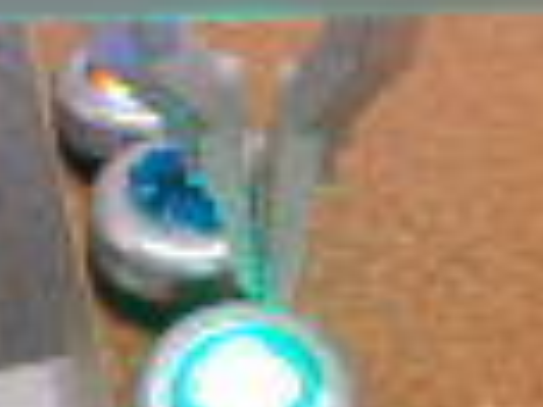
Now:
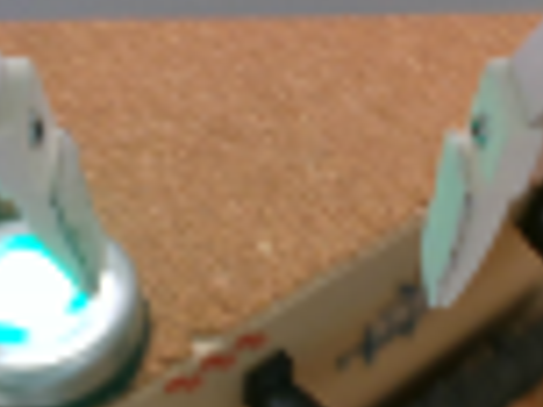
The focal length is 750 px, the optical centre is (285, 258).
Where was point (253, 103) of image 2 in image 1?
[503, 241]
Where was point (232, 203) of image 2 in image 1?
[460, 346]
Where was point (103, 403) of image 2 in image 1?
out of view
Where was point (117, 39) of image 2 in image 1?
[374, 137]
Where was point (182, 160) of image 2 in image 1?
[415, 282]
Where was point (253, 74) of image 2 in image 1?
[509, 210]
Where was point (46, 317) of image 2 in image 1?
out of view
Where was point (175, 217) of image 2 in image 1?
[395, 343]
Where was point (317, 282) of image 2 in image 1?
out of view
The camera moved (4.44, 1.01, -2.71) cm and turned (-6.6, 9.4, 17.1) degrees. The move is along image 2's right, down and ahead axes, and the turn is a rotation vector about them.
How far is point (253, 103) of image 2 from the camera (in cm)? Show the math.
In image 1: (503, 241)
Lens distortion: small
With the camera's turn undone = (503, 241) rotated by (6.6, -9.4, -17.1) degrees = (351, 113)
Shift in x = 351 - 253 = 98 px
Pixels from centre = 351 - 285 = 66 px
Depth = (focal length × move right - pixels from centre × move ahead) / shift = (750 × 4.44 - 66 × (-2.71)) / 98 = (3330 - (-178.86)) / 98 = 3508.86 / 98 = 35.8 cm
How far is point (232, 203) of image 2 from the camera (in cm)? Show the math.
In image 1: (460, 346)
Lens distortion: small
With the camera's turn undone = (460, 346) rotated by (6.6, -9.4, -17.1) degrees = (340, 223)
Shift in x = 340 - 232 = 108 px
Pixels from centre = 340 - 285 = 55 px
Depth = (focal length × move right - pixels from centre × move ahead) / shift = (750 × 4.44 - 55 × (-2.71)) / 108 = (3330 - (-149.05)) / 108 = 3479.05 / 108 = 32.2 cm
